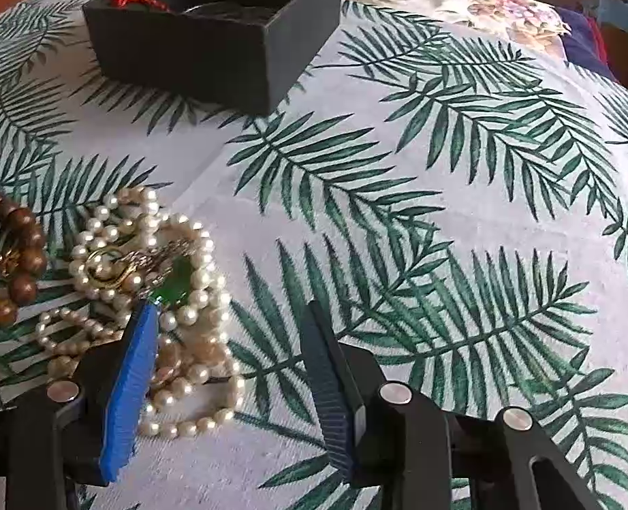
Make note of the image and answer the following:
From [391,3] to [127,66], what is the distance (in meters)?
0.950

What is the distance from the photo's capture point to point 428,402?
0.267 feet

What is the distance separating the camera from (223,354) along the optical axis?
140 millimetres

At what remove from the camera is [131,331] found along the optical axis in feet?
0.316

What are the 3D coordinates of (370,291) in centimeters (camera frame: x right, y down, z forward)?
(2.3, 1.4, 16.6)

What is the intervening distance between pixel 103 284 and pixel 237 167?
0.085 m

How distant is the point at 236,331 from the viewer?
0.505 feet

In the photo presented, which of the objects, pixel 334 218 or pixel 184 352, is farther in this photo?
pixel 334 218

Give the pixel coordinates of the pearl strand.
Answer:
[198, 299]

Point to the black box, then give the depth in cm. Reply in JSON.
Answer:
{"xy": [218, 22], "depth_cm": 17.4}

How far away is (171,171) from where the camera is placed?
0.194 meters

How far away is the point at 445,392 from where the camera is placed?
0.475 ft

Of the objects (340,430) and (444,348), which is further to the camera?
(444,348)

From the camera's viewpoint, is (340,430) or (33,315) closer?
(340,430)

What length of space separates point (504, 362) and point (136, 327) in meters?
0.134

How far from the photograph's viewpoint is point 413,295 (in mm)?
166

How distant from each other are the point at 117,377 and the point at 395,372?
100mm

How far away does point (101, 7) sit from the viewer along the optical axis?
18.6 cm

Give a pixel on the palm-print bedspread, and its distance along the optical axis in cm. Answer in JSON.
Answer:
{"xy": [434, 185], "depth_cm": 19.7}

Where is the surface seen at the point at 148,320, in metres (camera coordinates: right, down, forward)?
(-0.043, 0.018, 0.104)
